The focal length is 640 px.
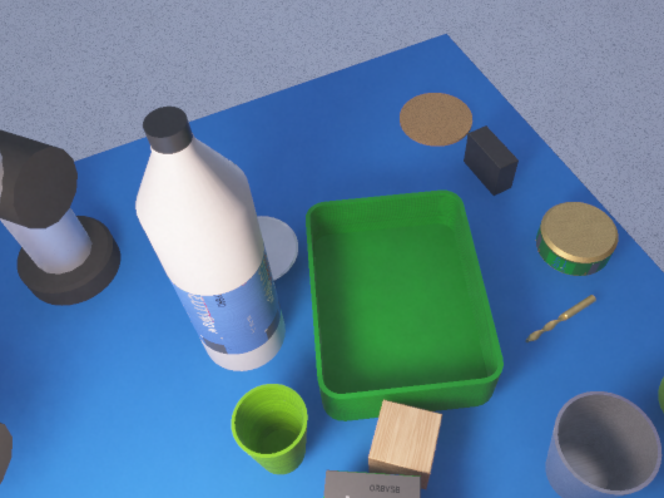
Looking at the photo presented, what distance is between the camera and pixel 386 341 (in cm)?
67.1

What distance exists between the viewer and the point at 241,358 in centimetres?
64.1

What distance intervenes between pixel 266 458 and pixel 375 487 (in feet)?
0.308

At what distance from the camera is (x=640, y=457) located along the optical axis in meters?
0.527

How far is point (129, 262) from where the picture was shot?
75.3 cm

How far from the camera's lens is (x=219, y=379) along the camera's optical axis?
662 mm

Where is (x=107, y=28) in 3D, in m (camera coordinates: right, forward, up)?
(-0.883, 2.553, 0.866)

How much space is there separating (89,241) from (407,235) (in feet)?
1.185

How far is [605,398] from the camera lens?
0.535 m

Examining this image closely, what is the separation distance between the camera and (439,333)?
0.673 meters

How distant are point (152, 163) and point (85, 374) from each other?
0.318 m

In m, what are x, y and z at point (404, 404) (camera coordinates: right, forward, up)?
(0.069, 0.605, -0.149)

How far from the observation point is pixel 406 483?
526 millimetres

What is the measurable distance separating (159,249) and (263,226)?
26.7 cm

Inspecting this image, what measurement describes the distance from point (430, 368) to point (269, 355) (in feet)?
0.548

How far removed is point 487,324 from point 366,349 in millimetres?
131

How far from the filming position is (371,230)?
2.478 feet

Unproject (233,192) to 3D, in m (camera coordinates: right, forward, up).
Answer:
(-0.074, 0.482, 0.042)
